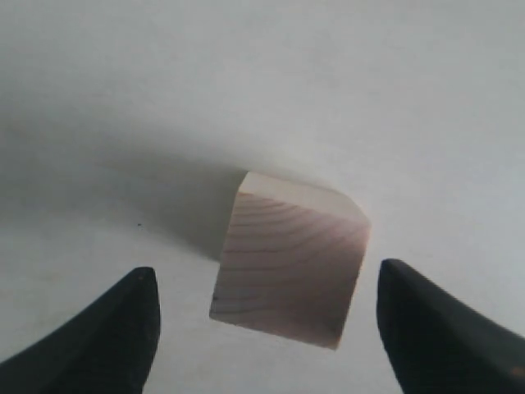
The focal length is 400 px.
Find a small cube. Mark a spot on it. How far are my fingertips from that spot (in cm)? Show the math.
Where the fingertips would meet: at (266, 295), depth ≈ 12.0 cm
Small cube: at (298, 237), depth ≈ 11.1 cm
Forward = object depth - fingertip depth = 11.1 - 12.0 = -0.9 cm
Right of the fingertips ≈ 0.9 cm
Down from the fingertips ≈ -1.8 cm
Distance = sqrt(forward^2 + right^2 + down^2) = sqrt((-0.9)^2 + 0.9^2 + (-1.8)^2) = 2.2 cm
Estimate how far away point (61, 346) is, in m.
0.078
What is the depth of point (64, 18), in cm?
14.7
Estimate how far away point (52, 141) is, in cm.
15.3
